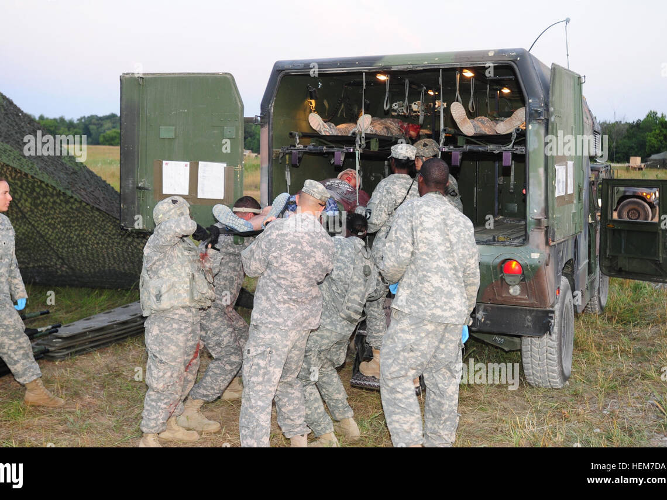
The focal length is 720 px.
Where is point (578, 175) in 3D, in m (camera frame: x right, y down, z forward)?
(1.92, -0.58, 5.69)

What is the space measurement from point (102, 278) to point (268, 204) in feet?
10.2

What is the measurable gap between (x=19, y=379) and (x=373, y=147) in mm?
3334

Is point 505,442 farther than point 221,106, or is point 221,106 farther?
point 221,106

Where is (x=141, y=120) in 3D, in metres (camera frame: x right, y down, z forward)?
(-1.48, -1.00, 5.49)

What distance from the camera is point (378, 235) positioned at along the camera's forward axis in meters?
5.08

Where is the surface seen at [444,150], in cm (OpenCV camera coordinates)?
(85, -76, 551)

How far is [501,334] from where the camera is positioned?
17.3 feet

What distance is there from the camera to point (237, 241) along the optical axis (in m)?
4.95

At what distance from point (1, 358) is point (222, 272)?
1894 mm

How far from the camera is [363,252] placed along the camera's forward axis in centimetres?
430

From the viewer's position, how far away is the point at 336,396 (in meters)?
4.52

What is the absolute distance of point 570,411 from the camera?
5009mm

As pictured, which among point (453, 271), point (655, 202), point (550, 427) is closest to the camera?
point (453, 271)

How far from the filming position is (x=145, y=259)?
13.6 ft

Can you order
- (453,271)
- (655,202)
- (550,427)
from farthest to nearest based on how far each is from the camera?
(655,202) → (550,427) → (453,271)

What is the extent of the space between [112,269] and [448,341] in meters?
4.77

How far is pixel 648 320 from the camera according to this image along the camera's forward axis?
762cm

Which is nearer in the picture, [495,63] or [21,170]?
[495,63]

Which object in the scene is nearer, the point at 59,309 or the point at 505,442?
the point at 505,442

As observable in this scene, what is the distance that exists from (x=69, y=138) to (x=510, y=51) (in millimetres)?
3574

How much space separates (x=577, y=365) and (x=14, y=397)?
177 inches

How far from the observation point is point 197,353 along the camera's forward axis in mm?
4503
